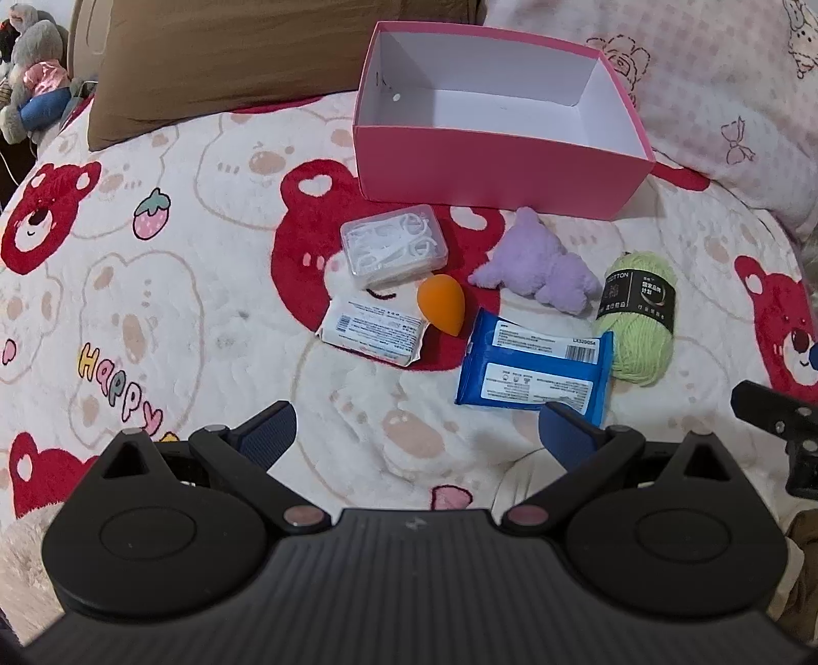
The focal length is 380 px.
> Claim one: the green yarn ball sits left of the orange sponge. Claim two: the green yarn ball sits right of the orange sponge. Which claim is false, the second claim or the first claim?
the first claim
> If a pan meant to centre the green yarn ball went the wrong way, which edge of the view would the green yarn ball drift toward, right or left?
right
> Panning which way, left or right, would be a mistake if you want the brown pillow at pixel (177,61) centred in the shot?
right
